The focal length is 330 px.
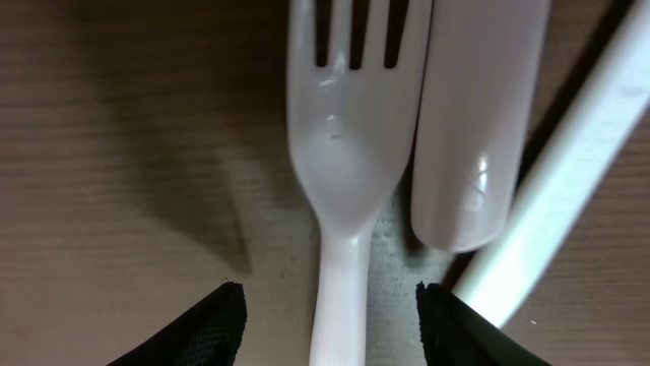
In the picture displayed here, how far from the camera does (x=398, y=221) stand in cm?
8.6

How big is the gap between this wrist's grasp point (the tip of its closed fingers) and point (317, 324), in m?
0.024

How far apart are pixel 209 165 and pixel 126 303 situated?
0.229 ft

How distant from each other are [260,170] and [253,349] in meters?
0.088

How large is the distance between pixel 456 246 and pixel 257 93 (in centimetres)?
6.1

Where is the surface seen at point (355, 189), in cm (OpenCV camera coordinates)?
(0.7, 0.1, 7.6)

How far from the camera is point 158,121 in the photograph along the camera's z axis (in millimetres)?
69

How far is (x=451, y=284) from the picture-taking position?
0.336ft

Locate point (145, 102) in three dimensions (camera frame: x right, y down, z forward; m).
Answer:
(-0.037, -0.016, 0.066)

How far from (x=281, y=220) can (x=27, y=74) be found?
2.34 inches

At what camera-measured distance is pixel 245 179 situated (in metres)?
0.078

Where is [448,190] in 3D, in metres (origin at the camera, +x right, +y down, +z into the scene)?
(0.028, 0.002, 0.076)

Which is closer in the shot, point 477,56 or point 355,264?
point 477,56

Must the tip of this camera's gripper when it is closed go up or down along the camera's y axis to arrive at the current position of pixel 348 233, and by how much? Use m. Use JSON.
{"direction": "up", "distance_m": 0.021}

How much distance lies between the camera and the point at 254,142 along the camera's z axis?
0.072m

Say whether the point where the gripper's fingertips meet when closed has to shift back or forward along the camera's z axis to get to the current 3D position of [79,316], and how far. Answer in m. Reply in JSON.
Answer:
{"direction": "forward", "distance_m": 0.020}

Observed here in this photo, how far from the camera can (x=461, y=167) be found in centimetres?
7.2

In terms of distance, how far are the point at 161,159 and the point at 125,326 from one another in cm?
8.2

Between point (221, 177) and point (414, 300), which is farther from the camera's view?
point (414, 300)

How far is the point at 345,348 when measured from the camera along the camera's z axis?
0.119 m

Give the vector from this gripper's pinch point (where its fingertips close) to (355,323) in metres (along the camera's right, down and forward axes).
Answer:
(0.011, 0.013, 0.015)

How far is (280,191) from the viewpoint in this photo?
80 millimetres

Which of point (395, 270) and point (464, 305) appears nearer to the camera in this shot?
point (464, 305)

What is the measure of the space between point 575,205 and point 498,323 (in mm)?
51

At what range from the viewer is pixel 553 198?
7.7cm
